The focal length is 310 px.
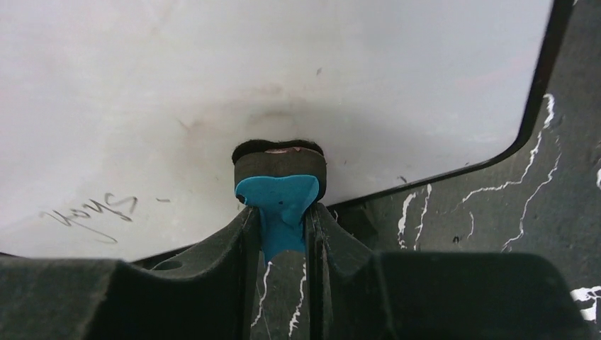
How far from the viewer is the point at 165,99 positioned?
4.17 inches

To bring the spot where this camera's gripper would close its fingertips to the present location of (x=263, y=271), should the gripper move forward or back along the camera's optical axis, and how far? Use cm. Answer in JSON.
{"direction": "forward", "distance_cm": 6.7}

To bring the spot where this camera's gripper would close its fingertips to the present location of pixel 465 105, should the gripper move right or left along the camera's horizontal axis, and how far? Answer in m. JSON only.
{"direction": "right", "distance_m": 0.073}

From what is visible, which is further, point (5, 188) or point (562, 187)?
point (562, 187)

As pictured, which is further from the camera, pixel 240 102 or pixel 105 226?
pixel 105 226

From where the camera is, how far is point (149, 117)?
0.366ft

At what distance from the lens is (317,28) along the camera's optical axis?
9.5 cm

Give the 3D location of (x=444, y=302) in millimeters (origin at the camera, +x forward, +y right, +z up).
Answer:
(31, 15, -13)

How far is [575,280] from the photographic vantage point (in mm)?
167

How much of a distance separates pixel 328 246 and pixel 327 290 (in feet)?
0.082

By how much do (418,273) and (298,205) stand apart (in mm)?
91

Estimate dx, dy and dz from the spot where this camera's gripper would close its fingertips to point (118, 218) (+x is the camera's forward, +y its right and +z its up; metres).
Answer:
(0.019, -0.092, -0.008)

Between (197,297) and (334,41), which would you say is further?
(334,41)

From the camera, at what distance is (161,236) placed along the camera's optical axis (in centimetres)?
18.8

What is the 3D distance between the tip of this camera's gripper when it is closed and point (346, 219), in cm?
6.4

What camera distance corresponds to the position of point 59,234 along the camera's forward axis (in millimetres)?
174

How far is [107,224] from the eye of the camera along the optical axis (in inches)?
6.79

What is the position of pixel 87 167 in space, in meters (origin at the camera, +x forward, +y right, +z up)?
(0.130, -0.091, 0.002)

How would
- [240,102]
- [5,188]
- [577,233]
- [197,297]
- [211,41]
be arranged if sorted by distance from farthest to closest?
[577,233] > [5,188] > [240,102] > [211,41] > [197,297]

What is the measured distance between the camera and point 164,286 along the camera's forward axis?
0.141 ft

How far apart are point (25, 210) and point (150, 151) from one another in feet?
0.278

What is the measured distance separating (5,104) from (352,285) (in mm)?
126

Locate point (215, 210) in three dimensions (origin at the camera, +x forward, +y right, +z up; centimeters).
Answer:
(16.9, -4.7, -2.1)

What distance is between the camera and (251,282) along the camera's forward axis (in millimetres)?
108

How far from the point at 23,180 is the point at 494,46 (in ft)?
0.636

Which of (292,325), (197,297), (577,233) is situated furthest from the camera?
(292,325)

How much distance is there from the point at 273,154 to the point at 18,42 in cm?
8.2
